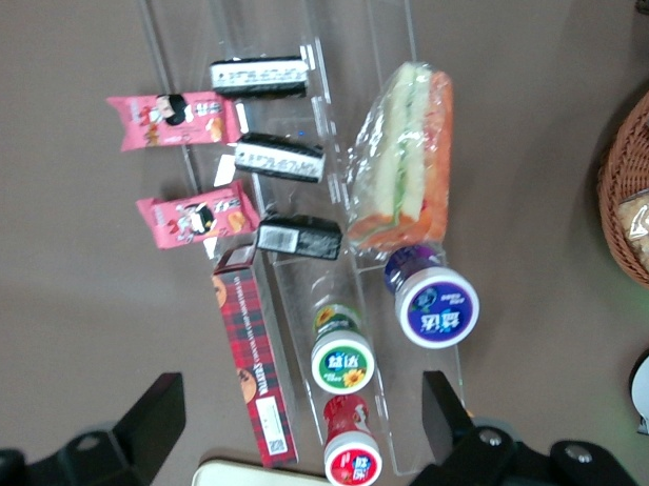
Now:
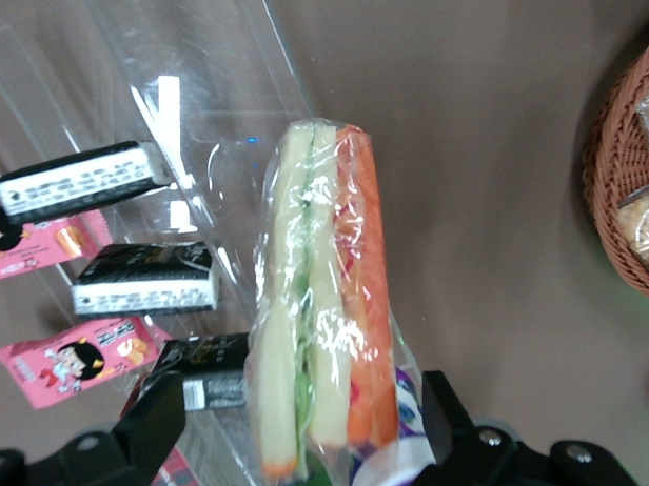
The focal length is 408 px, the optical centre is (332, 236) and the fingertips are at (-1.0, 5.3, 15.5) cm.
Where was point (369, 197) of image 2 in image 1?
[447, 110]
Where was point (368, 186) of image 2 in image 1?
[448, 104]
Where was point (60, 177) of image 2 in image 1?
[250, 69]
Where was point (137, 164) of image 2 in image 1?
[298, 71]
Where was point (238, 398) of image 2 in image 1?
[318, 250]
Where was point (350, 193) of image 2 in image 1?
[437, 104]
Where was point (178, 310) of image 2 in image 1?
[295, 177]
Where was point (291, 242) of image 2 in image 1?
[399, 123]
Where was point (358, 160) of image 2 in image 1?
[444, 89]
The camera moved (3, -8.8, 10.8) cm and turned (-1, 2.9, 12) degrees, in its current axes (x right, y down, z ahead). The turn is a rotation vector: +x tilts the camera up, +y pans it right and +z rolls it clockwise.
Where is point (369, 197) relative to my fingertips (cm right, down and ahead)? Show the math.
Match in image 1: (447, 110)
Lens distortion: small
With the camera's turn undone = (447, 110) rotated by (1, -2.9, -12) degrees = (397, 85)
Parallax in y = 85 - 197 = -112 px
Pixels from centre = 85 - 236 = -151 px
Depth = (focal length * move down - pixels from centre * move ahead) / parallax = (408 * (-8.8) - (-151) * 10.8) / (-112) = (-3590.4 - (-1630.8)) / (-112) = -1959.6 / (-112) = 17.5 cm
Right of the camera = (x - centre x) * depth / focal length = (369 - 332) * 17.5 / 408 = 1.6 cm
Down from the camera = (y - centre y) * depth / focal length = (197 - 236) * 17.5 / 408 = -1.7 cm
Offset = (right, down, depth) - fingertips = (1.6, -1.7, 17.5) - (-1.0, 5.3, 15.5) = (2.6, -7.0, 2.0) cm
Between the fingers? no
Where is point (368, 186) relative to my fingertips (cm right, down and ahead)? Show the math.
Match in image 1: (448, 104)
Lens distortion: small
With the camera's turn undone = (448, 104) rotated by (1, -2.9, -12) degrees = (396, 79)
Parallax in y = 79 - 186 = -107 px
Pixels from centre = 79 - 236 = -157 px
Depth = (focal length * move down - pixels from centre * move ahead) / parallax = (408 * (-8.8) - (-157) * 10.8) / (-107) = (-3590.4 - (-1695.6)) / (-107) = -1894.8 / (-107) = 17.7 cm
Right of the camera = (x - centre x) * depth / focal length = (368 - 332) * 17.7 / 408 = 1.6 cm
Down from the camera = (y - centre y) * depth / focal length = (186 - 236) * 17.7 / 408 = -2.2 cm
Offset = (right, down, depth) - fingertips = (1.6, -2.2, 17.7) - (-1.0, 5.3, 15.5) = (2.6, -7.5, 2.2) cm
Between the fingers? no
